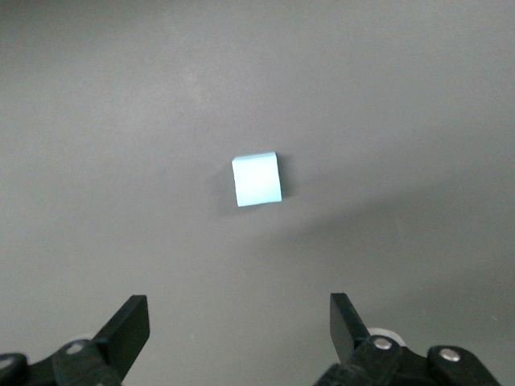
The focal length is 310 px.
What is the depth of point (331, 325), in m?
0.15
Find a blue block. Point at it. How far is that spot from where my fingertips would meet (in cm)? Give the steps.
Where the fingertips would meet: pixel (240, 314), depth ≈ 16.4 cm
Blue block: pixel (256, 172), depth ≈ 39.7 cm
Forward = object depth - fingertip depth = 39.7 - 16.4 = 23.3 cm
Right of the fingertips ≈ 0.6 cm
Down from the fingertips ≈ -9.3 cm
Distance = √(forward² + right² + down²) = √(23.3² + 0.6² + (-9.3)²) = 25.1 cm
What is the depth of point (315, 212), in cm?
47.1
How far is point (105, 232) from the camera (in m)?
0.48
